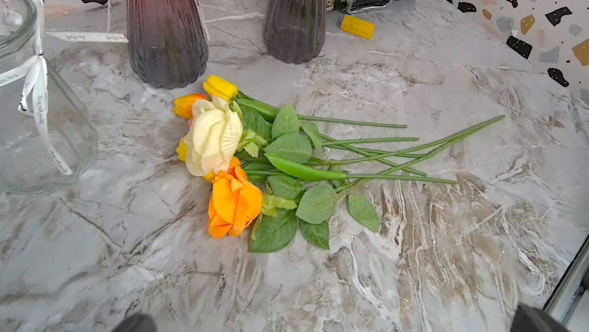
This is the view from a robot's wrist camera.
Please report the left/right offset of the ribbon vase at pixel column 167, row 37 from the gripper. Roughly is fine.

200 millimeters left.

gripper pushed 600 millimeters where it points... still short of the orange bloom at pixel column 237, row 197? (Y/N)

N.

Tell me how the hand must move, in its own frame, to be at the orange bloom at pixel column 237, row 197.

103 millimeters left, then 156 millimeters down, then 253 millimeters forward.

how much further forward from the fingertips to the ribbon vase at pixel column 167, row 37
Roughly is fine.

Roughly 374 millimeters.

